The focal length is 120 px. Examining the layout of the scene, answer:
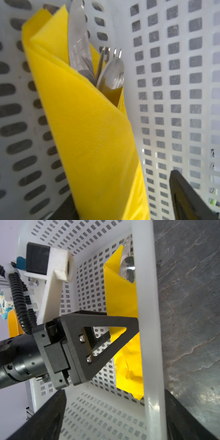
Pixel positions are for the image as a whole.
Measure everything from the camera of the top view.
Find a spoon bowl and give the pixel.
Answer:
(113, 73)

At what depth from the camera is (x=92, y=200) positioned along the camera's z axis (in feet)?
0.22

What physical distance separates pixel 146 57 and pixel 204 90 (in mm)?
56

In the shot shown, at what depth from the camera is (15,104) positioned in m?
0.08

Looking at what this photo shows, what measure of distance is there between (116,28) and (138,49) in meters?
0.02

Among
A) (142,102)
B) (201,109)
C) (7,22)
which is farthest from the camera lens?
(142,102)

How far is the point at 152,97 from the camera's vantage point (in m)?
0.12

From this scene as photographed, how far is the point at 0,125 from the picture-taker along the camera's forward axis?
0.07 metres

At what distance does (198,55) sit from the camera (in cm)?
8.2

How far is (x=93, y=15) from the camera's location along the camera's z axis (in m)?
0.10

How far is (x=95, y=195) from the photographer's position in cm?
6.7

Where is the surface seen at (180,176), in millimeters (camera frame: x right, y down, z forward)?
(47, 42, 76)

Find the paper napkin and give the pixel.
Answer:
(95, 142)

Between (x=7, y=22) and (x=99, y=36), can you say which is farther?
(x=99, y=36)

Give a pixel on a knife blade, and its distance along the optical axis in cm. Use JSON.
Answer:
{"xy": [78, 43], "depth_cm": 8.3}

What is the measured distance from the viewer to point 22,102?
7.8 centimetres

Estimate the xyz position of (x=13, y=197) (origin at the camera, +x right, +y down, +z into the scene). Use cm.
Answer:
(-5.3, 4.6, 8.1)

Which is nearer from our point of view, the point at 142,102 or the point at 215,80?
the point at 215,80

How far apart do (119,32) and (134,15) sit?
1.8cm

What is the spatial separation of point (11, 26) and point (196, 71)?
0.382 ft
